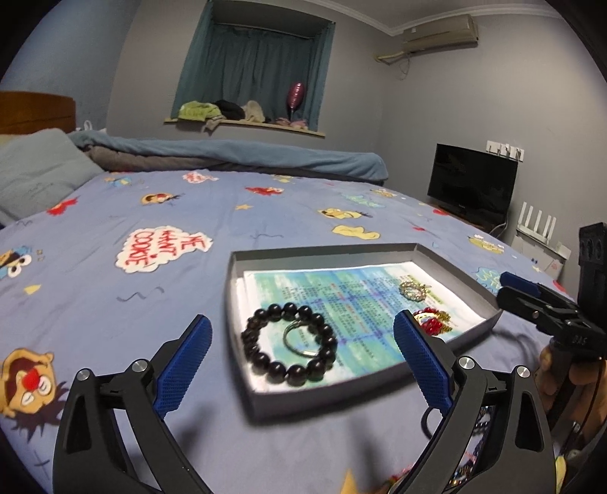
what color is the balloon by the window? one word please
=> pink
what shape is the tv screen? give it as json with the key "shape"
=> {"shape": "rectangle"}
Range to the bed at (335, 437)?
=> 4.5 inches.
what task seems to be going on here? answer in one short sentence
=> grippers seem to be sorting bracelets and other small accessories on a bed.
